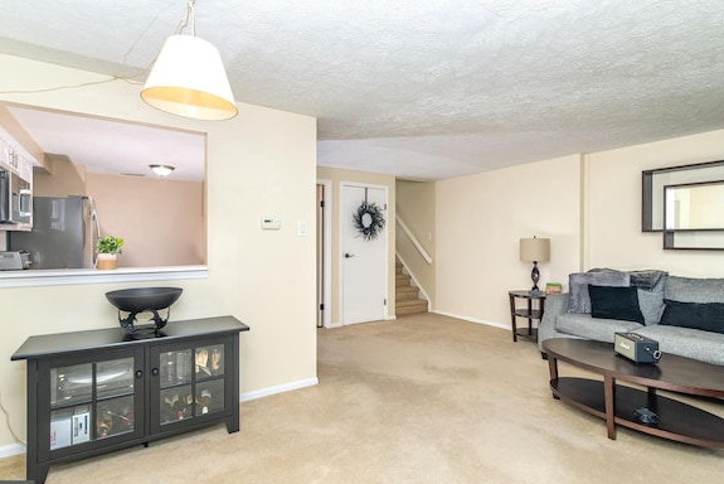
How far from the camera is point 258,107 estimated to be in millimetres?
2785

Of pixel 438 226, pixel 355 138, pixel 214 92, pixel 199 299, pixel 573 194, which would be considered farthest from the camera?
pixel 438 226

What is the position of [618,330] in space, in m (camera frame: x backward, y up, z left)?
(-3.27, -0.75, -2.16)

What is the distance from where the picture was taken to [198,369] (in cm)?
222

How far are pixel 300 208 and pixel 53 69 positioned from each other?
1.72m

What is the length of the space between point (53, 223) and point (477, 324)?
17.2ft

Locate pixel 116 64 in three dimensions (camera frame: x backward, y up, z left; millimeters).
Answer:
(-2094, 1004, 1394)

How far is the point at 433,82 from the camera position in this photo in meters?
2.38

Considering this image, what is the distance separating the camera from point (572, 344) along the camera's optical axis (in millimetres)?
2826

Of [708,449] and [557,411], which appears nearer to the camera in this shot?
[708,449]

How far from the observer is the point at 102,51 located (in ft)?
6.33

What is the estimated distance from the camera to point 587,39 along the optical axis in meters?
1.87

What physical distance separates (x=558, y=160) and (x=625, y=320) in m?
2.03

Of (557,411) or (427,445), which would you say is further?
(557,411)

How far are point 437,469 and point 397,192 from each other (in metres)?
5.47

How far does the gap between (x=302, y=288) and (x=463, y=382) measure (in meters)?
1.55

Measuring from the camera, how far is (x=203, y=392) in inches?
88.4

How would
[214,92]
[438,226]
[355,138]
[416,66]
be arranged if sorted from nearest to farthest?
1. [214,92]
2. [416,66]
3. [355,138]
4. [438,226]

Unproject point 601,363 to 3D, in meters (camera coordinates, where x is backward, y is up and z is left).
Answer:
(-2.40, -0.75, -1.48)

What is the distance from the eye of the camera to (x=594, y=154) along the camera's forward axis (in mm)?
4365

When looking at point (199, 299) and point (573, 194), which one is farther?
point (573, 194)

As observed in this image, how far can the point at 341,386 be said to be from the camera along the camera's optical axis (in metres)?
3.06

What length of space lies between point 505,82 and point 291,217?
176 centimetres
